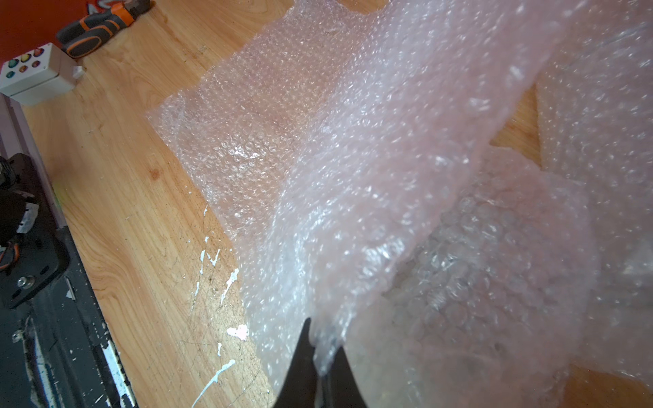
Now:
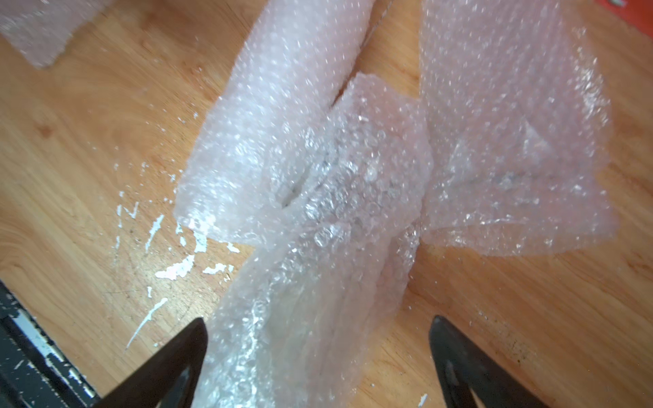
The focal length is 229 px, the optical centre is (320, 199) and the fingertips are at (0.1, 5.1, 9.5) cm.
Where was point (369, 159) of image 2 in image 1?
[515, 263]
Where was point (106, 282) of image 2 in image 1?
[182, 329]
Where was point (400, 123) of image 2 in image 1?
[555, 216]
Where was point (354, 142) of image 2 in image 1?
[491, 236]
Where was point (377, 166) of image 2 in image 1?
[526, 273]
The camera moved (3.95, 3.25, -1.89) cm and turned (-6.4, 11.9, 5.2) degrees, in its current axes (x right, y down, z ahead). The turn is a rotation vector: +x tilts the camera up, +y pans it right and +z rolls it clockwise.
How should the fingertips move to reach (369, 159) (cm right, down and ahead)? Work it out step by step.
Same point in image 1: (515, 263)
Lens distortion: small
Without the rotation = (515, 263) rotated by (6.4, -11.9, -5.2) degrees = (445, 216)
Disparity in x = 445 - 369 = 76 px
Pixels from centre = 445 - 320 = 125 px
Depth = (focal length * move right - pixels from centre * move ahead) / disparity = (229 * 3.95 - 125 * (-1.89)) / 76 = (904.55 - (-236.25)) / 76 = 1140.8 / 76 = 15.0 cm
Right of the camera: about 3.2 cm
Down from the camera: about -2.4 cm
Offset = (right, down, depth) - fingertips = (3.2, -2.4, 15.0) - (0.1, 5.1, 9.5) = (3.1, -7.5, 5.5) cm
If I closed now, would that point be between the fingertips? no
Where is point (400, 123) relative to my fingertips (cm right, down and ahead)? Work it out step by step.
Same point in image 1: (555, 216)
Lens distortion: small
Without the rotation = (555, 216) rotated by (6.4, -11.9, -5.2) degrees = (473, 174)
Disparity in x = 473 - 400 = 73 px
Pixels from centre = 473 - 320 = 153 px
Depth = (focal length * move right - pixels from centre * move ahead) / disparity = (229 * 3.95 - 153 * (-1.89)) / 73 = (904.55 - (-289.17)) / 73 = 1193.72 / 73 = 16.4 cm
Right of the camera: about 5.7 cm
Down from the camera: about -5.0 cm
Offset = (right, down, depth) - fingertips = (5.7, -5.0, 16.4) - (0.1, 5.1, 9.5) = (5.6, -10.1, 6.9) cm
If I closed now, would that point be between the fingertips? no
